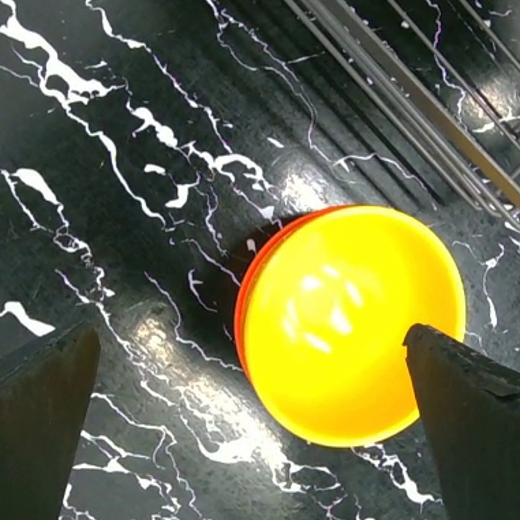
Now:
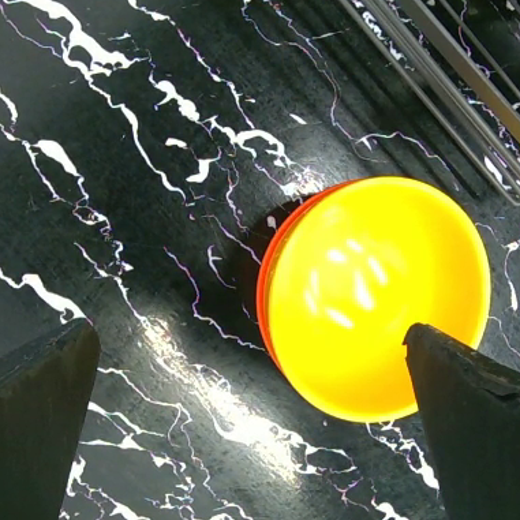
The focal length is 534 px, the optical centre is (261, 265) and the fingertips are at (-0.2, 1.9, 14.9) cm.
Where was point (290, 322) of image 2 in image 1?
[267, 349]
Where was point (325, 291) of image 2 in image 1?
[302, 316]
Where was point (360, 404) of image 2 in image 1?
[339, 429]
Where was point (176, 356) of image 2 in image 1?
[159, 380]
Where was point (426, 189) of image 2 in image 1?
[400, 216]
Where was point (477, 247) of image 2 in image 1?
[450, 270]
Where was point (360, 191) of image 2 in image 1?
[337, 220]
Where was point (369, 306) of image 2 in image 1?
[346, 330]
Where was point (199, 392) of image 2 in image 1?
[183, 414]
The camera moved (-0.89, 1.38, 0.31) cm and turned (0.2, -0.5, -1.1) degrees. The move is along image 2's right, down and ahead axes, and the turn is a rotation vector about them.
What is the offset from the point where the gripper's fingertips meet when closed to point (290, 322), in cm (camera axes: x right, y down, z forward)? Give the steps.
In image 1: (267, 349)
Lens distortion: small
With the camera's turn undone = (267, 349) rotated by (-0.2, 0.5, 1.1) degrees = (270, 351)
Shift in y = 351 - 322 = 29 px
Pixels from centre = 351 - 265 = 86 px
Depth = (focal length * move down - pixels from centre * move ahead) / shift = (534 * 1.38 - 86 * 0.31) / 29 = (736.92 - 26.66) / 29 = 710.26 / 29 = 24.5 cm
Right of the camera = (x - centre x) * depth / focal length = (290 - 261) * 24.5 / 534 = 1.3 cm
Down from the camera = (y - centre y) * depth / focal length = (322 - 265) * 24.5 / 534 = 2.6 cm
From the fingertips = (right, down, depth) - fingertips = (1.3, 2.6, 24.5) - (-0.2, 1.9, 14.9) = (1.5, 0.7, 9.6) cm
Would closing now pinch that exact spot? no
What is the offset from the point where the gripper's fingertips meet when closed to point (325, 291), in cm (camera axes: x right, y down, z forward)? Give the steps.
In image 1: (302, 316)
Lens distortion: small
With the camera's turn undone = (302, 316) rotated by (-0.2, 0.5, 1.1) degrees = (306, 319)
Shift in y = 319 - 291 = 28 px
Pixels from centre = 319 - 265 = 54 px
Depth = (focal length * move down - pixels from centre * move ahead) / shift = (534 * 1.38 - 54 * 0.31) / 28 = (736.92 - 16.74) / 28 = 720.18 / 28 = 25.7 cm
Right of the camera = (x - centre x) * depth / focal length = (325 - 261) * 25.7 / 534 = 3.1 cm
Down from the camera = (y - centre y) * depth / focal length = (291 - 265) * 25.7 / 534 = 1.3 cm
From the fingertips = (right, down, depth) - fingertips = (3.1, 1.3, 25.7) - (-0.2, 1.9, 14.9) = (3.3, -0.6, 10.8) cm
Would closing now pinch that exact spot? no
